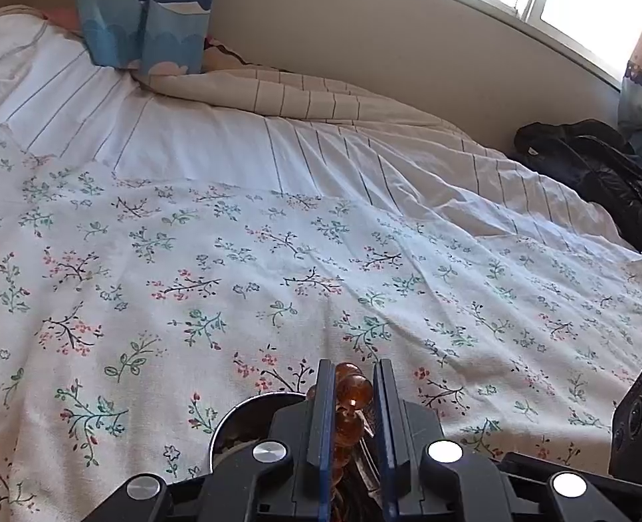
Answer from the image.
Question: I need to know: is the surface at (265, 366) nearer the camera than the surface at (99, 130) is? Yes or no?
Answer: Yes

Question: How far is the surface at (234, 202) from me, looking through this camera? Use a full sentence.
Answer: The surface at (234, 202) lies at roughly 0.479 meters from the camera.

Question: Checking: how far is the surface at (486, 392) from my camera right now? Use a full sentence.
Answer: Looking through the camera, the surface at (486, 392) is about 0.295 meters away.

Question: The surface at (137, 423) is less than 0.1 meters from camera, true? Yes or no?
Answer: No

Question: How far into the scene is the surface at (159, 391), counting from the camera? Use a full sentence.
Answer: The camera is separated from the surface at (159, 391) by 0.233 meters.

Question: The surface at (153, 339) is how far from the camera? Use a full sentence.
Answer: Along the camera's viewing axis, the surface at (153, 339) is 0.262 meters out.

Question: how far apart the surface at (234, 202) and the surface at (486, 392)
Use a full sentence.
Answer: The distance separating the surface at (234, 202) and the surface at (486, 392) is roughly 0.345 meters.

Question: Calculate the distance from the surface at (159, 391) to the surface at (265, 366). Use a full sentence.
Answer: The surface at (159, 391) and the surface at (265, 366) are 0.078 meters apart.

